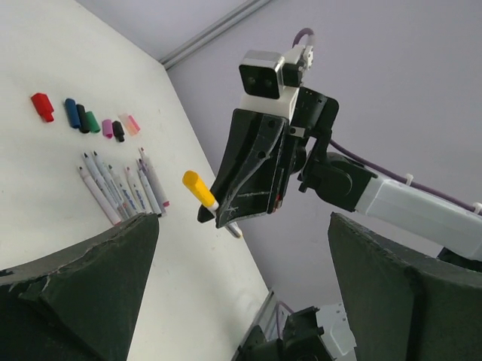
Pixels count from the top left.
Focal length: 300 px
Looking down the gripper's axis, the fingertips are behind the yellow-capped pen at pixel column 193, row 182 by 5.1 cm.
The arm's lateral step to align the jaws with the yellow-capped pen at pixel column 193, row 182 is 3.5 cm left.
